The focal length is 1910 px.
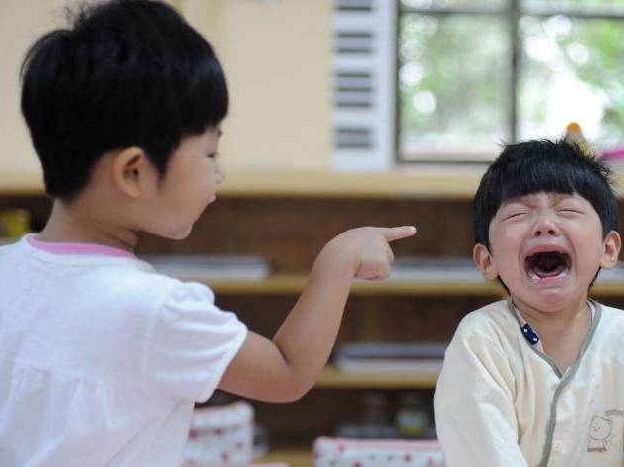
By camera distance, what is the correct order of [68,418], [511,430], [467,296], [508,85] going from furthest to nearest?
[508,85]
[467,296]
[511,430]
[68,418]

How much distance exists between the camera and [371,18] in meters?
7.04

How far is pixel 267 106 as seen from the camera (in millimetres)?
7108

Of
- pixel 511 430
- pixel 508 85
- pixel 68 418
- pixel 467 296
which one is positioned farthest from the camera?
pixel 508 85

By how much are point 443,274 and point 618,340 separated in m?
3.38

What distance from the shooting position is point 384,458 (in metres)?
3.44

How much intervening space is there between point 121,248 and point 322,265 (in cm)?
22

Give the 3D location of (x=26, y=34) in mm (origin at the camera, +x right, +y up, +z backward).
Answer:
(-1043, 729, -6952)

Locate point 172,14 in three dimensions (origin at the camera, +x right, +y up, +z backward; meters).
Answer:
(-0.15, 0.23, -2.03)

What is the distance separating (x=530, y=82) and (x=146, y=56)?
6.23 metres

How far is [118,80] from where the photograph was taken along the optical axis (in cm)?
190

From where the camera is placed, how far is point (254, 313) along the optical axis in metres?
6.69

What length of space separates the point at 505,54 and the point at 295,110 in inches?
48.3

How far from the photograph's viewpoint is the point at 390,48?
7161 mm

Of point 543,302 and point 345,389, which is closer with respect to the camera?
point 543,302

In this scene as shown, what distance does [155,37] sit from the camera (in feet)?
6.41

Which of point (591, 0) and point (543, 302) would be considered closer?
point (543, 302)

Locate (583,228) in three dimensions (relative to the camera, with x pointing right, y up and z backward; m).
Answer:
(0.36, 0.01, -2.55)

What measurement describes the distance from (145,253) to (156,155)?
4660mm

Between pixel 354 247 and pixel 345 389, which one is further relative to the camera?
pixel 345 389

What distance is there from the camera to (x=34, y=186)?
5740mm

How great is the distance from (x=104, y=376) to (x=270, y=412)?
485cm

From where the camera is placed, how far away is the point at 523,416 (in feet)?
8.32
